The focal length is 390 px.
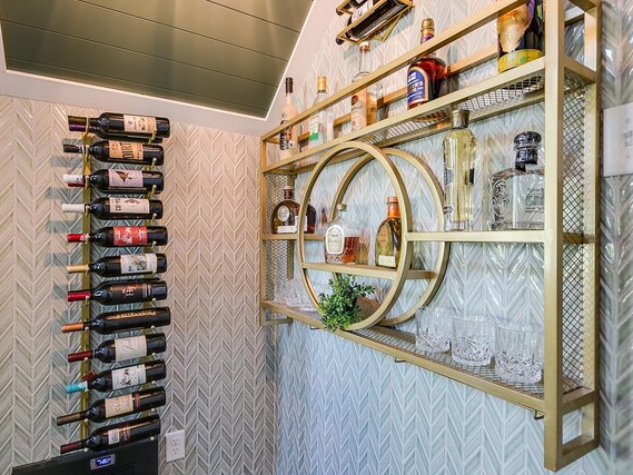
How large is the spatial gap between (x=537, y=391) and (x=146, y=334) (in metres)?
1.39

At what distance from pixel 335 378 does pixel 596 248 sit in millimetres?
1019

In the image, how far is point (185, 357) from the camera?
5.52ft

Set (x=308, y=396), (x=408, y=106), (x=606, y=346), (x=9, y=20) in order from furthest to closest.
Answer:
(x=308, y=396) → (x=9, y=20) → (x=408, y=106) → (x=606, y=346)

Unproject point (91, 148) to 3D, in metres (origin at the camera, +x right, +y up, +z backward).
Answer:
(-0.79, 0.31, -1.41)

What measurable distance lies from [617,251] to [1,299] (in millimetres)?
1778

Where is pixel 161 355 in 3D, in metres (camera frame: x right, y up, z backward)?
(-0.64, -0.49, -1.64)

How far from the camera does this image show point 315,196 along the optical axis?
1607mm

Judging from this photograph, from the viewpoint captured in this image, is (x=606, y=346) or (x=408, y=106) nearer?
(x=606, y=346)

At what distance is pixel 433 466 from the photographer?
3.52 ft

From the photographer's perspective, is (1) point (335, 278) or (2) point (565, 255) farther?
(1) point (335, 278)

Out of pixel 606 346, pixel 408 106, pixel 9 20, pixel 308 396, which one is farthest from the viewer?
pixel 308 396

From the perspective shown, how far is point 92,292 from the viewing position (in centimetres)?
138

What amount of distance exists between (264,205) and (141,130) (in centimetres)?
55

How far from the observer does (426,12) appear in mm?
1116

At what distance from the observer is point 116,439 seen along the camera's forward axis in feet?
4.59

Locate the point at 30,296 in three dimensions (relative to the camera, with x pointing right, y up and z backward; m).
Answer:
(-1.01, -0.21, -1.42)

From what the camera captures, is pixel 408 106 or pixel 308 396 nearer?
pixel 408 106

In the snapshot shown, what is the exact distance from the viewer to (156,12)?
1.36m

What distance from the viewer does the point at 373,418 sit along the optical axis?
4.22ft

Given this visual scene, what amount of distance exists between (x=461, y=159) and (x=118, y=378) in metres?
1.33

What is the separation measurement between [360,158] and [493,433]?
869mm

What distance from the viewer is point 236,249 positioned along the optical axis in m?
1.80
